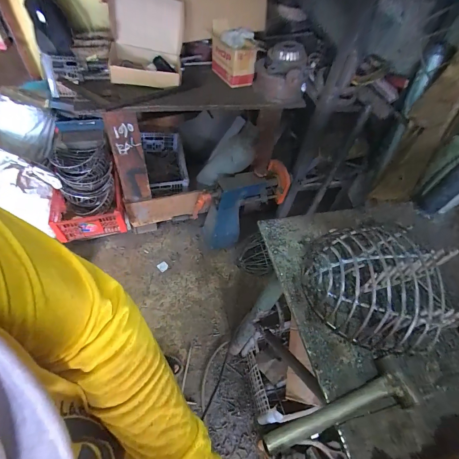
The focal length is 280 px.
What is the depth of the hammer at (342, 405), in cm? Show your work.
Edge pixels: (258, 443), (414, 389)
Real span across the line of sight ≈ 23.6 cm
Span in pixels = √((414 - 258)² + (443 - 389)²) = 165 px
Distance = focal length × real span / span in pixels = 280 × 23.6 / 165 = 40.0 cm
